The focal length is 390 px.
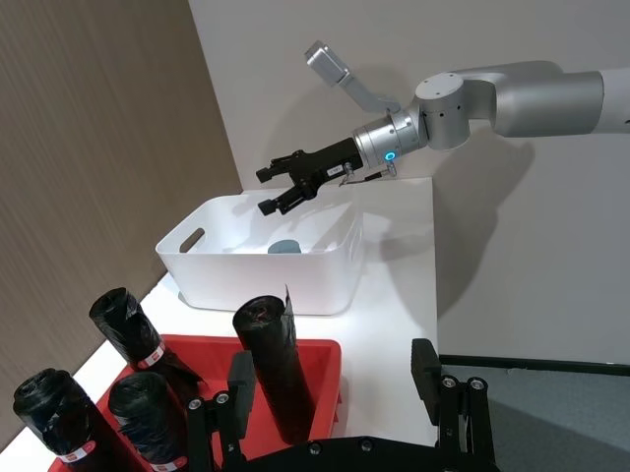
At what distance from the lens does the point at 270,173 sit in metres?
0.564

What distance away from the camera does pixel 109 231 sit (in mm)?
620

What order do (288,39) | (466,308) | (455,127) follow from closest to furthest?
(455,127) < (288,39) < (466,308)

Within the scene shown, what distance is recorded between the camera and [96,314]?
0.373 m

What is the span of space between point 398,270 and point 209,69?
2.180 ft

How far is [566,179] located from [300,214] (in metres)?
0.648

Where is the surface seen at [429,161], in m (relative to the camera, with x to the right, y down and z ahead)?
(0.273, -0.169, 0.939)

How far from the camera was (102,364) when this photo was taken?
0.557 meters

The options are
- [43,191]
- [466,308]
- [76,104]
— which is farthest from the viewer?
[466,308]

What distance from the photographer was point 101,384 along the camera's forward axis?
1.716 feet

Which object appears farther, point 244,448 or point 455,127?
point 455,127

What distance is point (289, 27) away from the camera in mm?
845

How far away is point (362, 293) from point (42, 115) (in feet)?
1.686

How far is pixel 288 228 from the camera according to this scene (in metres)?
0.731

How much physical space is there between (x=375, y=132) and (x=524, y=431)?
3.405 feet

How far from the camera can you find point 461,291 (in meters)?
1.113

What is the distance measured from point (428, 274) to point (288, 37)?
605 millimetres

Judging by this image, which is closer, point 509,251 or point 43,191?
point 43,191

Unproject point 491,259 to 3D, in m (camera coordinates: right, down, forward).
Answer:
(0.472, 0.074, 1.044)

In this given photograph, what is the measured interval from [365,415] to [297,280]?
19.3 cm

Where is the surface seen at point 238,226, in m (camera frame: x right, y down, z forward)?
(-0.150, -0.009, 0.746)

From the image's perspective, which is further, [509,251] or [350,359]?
[509,251]

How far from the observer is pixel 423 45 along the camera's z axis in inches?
32.01
